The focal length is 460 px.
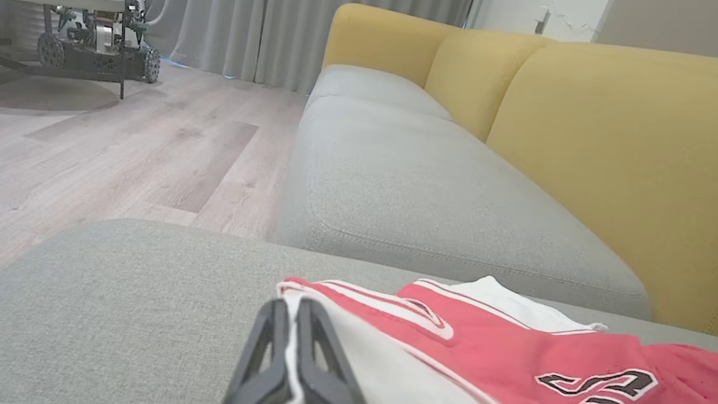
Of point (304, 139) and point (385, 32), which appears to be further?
point (385, 32)

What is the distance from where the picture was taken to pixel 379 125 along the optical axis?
3.695 feet

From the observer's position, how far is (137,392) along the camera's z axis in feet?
0.802

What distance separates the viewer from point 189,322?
12.27 inches

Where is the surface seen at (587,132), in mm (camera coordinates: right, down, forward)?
(470, -143, 1041)

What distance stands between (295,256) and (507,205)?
461mm

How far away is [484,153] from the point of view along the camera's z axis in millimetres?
1165

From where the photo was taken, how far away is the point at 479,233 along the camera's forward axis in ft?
2.233

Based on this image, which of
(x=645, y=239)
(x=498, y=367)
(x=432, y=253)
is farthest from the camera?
(x=645, y=239)

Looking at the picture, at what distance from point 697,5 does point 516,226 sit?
0.919m

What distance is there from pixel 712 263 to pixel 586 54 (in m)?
0.686

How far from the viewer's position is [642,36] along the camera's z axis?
1.411 m

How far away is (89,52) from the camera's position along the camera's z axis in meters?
2.202

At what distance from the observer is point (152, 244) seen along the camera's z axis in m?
0.397

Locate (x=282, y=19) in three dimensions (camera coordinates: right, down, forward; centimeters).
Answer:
(-52.4, -122.2, 310.2)

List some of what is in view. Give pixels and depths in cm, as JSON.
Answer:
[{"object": "yellow backrest", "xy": [672, 160], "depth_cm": 79.7}]

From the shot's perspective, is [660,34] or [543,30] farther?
[543,30]

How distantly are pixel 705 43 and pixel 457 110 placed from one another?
812 millimetres
